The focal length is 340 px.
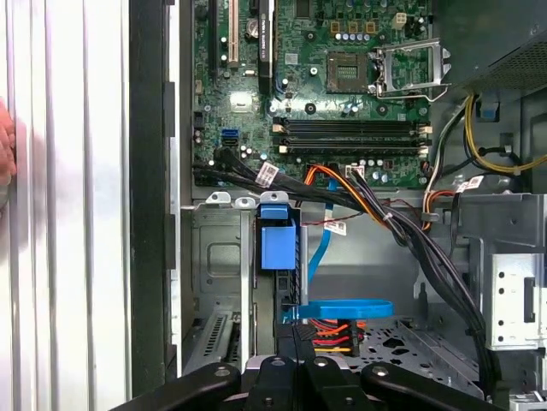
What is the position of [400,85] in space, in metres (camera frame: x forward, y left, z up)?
(0.350, -0.134, 0.128)

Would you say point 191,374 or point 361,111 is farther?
point 361,111

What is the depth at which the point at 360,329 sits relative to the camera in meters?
0.229

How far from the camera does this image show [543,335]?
211 millimetres

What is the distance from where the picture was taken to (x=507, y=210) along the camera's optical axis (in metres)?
0.241

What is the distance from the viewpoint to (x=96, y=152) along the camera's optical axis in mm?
360

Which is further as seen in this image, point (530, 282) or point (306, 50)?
point (306, 50)

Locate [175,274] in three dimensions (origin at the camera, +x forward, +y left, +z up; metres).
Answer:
(0.197, 0.056, -0.038)

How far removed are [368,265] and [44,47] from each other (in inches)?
16.48

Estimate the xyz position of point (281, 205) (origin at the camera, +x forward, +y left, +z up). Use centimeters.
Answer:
(20.9, -0.6, 0.2)

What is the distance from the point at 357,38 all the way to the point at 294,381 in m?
0.342

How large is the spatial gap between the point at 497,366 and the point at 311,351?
0.580ft

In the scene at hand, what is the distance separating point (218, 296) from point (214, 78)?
0.740 feet

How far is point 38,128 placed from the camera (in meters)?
0.358

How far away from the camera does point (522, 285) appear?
21.0 centimetres

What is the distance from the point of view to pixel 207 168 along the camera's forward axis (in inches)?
12.45

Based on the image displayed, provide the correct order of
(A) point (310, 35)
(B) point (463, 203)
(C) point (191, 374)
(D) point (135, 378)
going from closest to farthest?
(C) point (191, 374) < (D) point (135, 378) < (B) point (463, 203) < (A) point (310, 35)

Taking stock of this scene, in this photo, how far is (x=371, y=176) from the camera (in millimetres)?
349

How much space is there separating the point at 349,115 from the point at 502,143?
0.574 feet

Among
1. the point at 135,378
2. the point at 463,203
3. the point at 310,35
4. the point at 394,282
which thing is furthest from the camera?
the point at 394,282

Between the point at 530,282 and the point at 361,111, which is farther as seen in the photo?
the point at 361,111

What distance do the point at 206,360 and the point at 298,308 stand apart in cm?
8.5

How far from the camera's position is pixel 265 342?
214mm
